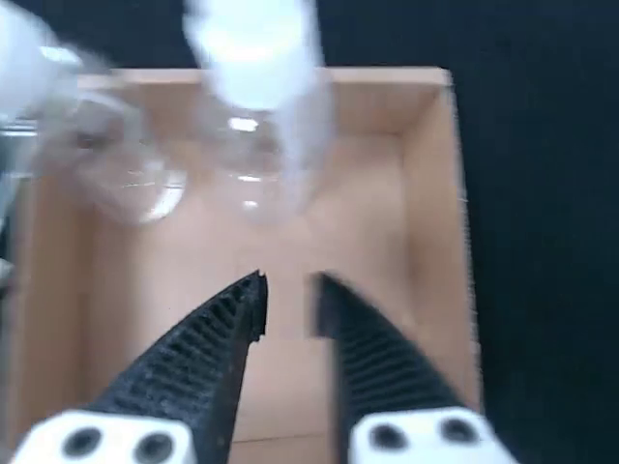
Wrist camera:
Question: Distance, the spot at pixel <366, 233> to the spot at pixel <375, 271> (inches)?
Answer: 0.7 in.

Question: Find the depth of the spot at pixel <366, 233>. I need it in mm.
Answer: 207 mm.

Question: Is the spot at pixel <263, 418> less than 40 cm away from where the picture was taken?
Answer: Yep.

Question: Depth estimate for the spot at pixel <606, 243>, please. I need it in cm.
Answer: 21.0 cm.

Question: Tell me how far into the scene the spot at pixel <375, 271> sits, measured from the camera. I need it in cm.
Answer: 20.4 cm.

